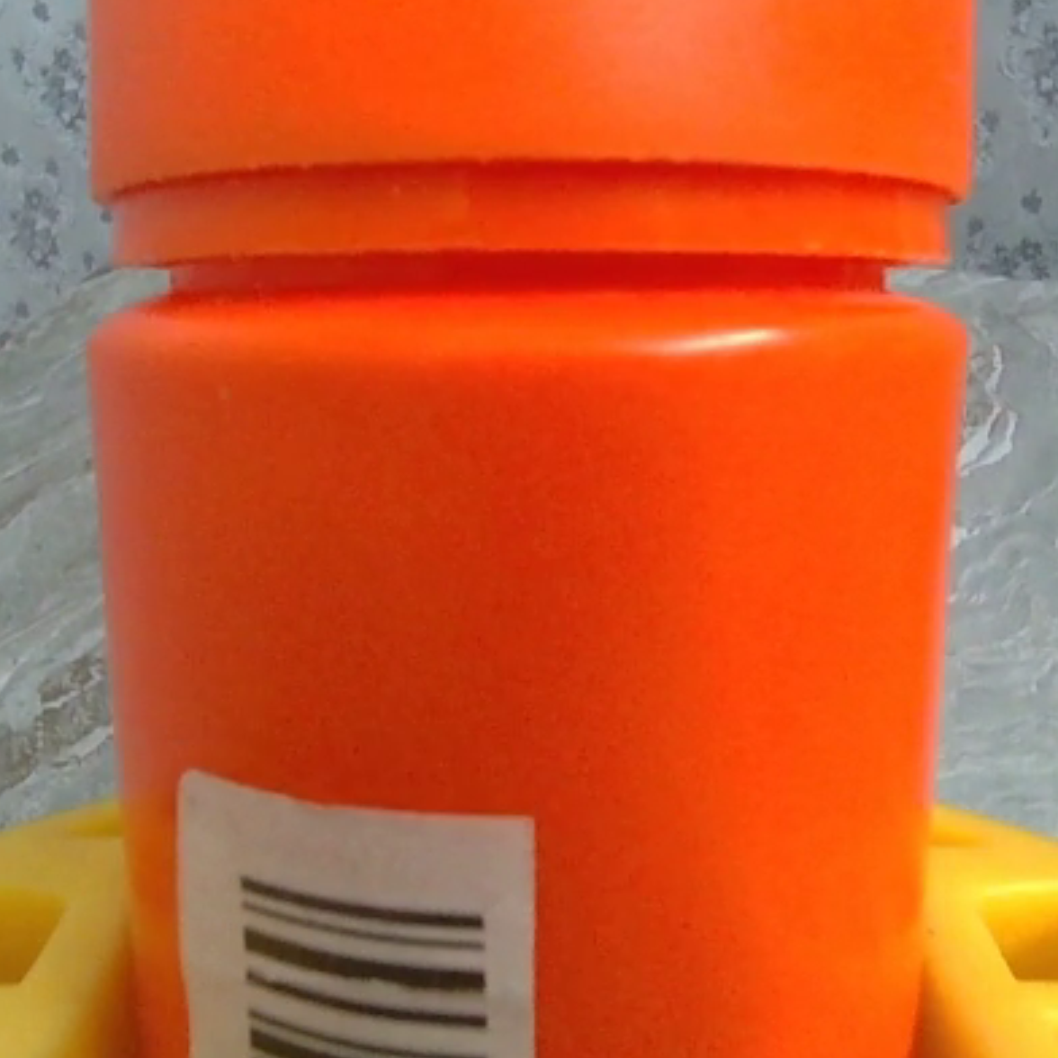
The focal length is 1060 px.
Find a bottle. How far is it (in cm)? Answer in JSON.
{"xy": [527, 470], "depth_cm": 4.4}
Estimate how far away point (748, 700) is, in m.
0.047
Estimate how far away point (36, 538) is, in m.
0.463
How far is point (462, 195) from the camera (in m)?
0.043
